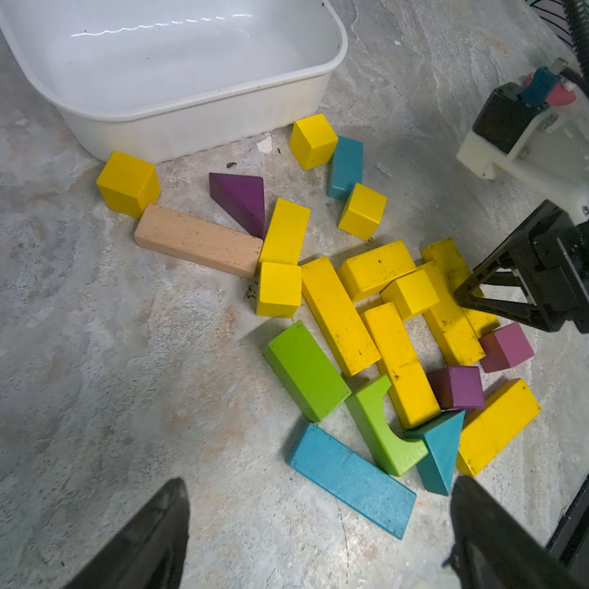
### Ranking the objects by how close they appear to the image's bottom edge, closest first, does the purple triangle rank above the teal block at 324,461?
No

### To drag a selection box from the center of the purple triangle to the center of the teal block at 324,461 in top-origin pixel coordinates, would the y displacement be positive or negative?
Positive

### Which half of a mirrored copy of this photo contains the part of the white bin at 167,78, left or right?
Right

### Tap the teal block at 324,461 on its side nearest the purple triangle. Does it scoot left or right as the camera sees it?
Right

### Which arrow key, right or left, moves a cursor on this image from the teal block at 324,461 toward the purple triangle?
Left

